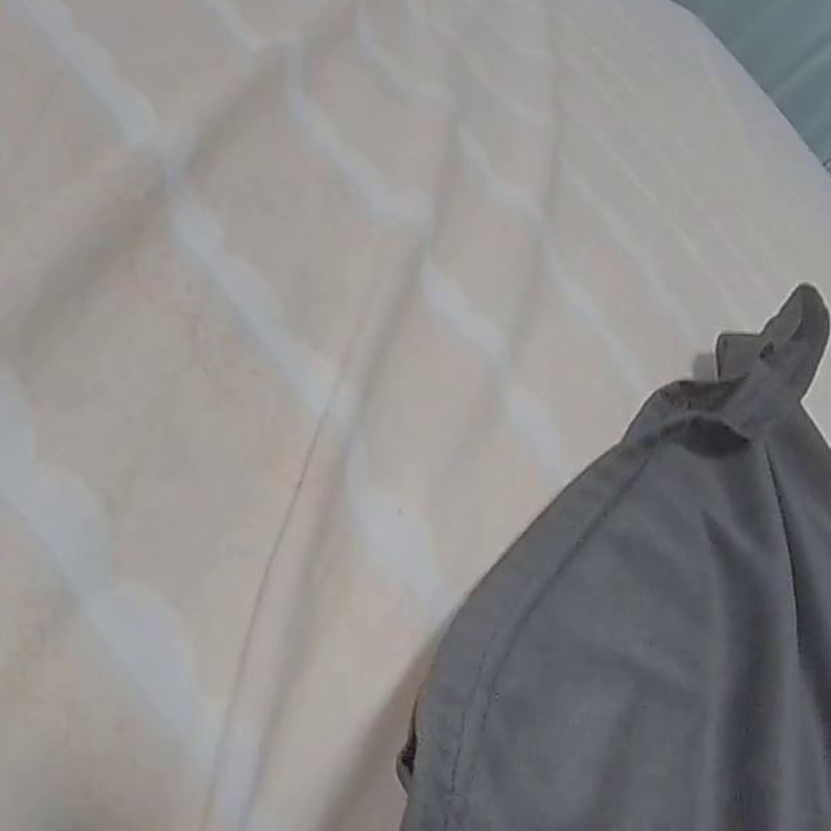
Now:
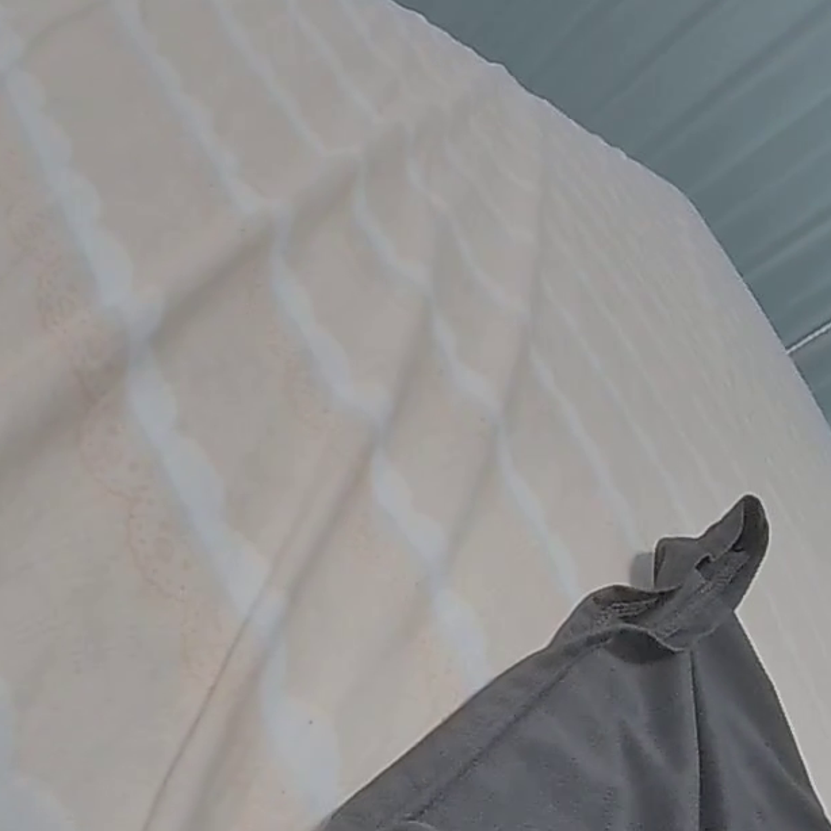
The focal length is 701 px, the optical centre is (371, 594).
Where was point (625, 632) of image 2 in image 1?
[699, 421]
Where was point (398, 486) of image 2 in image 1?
[451, 290]
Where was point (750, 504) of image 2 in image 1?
[807, 292]
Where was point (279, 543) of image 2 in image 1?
[343, 346]
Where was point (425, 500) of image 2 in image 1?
[480, 301]
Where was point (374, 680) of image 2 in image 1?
[456, 470]
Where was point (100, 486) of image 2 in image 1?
[160, 306]
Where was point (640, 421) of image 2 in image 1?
[682, 229]
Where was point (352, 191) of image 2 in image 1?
[356, 24]
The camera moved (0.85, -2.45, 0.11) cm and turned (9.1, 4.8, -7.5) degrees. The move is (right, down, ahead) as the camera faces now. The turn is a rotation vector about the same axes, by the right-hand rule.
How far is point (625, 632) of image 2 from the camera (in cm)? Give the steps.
Same point in image 1: (699, 421)
Lens distortion: too large to triangulate
Depth by eye ~ 26.6 cm
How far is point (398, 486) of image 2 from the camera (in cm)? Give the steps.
Same point in image 1: (451, 290)
Lens distortion: too large to triangulate
Depth by eye ~ 22.8 cm
